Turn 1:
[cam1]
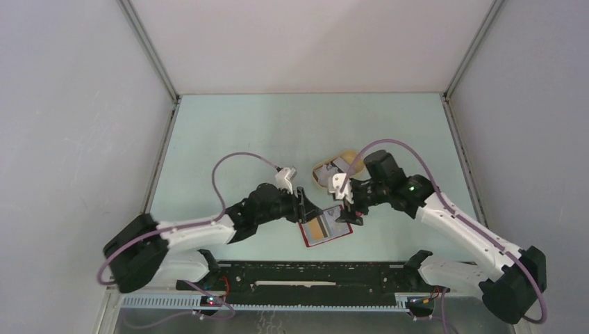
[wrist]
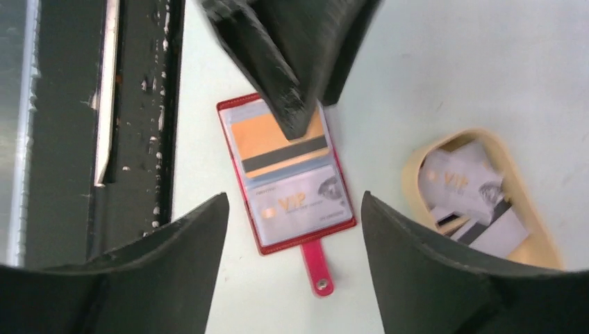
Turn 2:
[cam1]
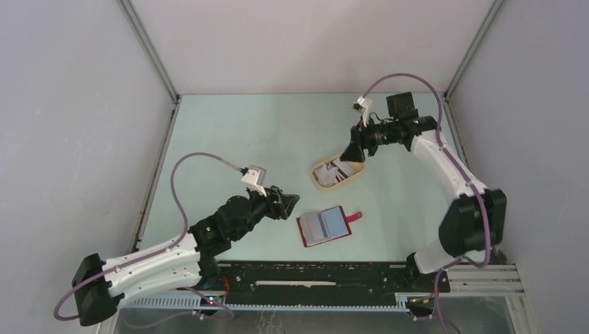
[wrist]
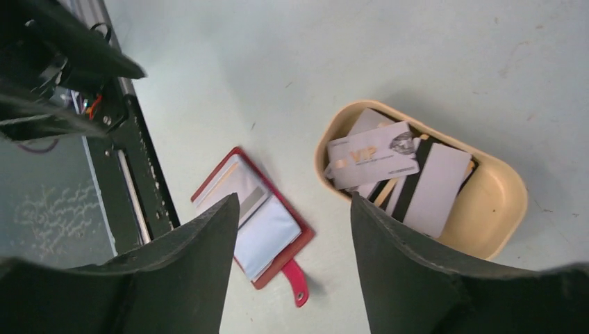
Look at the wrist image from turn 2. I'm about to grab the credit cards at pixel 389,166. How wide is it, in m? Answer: 0.055 m
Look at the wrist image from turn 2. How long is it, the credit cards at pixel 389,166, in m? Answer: 0.094 m
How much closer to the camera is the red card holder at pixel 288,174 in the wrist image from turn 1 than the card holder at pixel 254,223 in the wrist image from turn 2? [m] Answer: 0.079 m
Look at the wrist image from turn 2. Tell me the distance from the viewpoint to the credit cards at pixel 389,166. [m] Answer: 0.302 m
